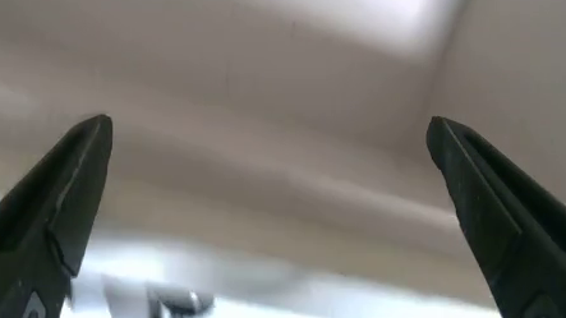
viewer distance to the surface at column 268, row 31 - 254 millimetres
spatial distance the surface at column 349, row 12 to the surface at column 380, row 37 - 25 millimetres
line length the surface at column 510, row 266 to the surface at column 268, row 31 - 196 millimetres
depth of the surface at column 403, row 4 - 266 millimetres
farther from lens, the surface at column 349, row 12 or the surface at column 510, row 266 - The surface at column 349, row 12
